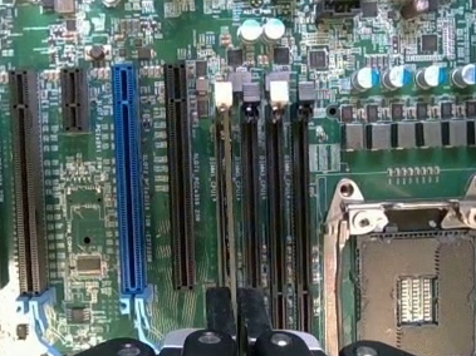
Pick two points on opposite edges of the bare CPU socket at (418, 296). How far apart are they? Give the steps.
True span ~ 4.9 cm
Edges: (359, 296), (475, 296)
Span in the image = 475 - 359 = 116 px
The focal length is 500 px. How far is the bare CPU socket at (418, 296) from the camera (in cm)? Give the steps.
Depth = focal length * true span / span in the image = 500 * 4.9 / 116 = 21.1 cm
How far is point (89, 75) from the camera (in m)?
0.203
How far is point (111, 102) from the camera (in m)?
0.203
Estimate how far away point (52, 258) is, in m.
0.206
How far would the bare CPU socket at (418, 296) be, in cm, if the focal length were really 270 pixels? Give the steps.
Depth = focal length * true span / span in the image = 270 * 4.9 / 116 = 11.4 cm
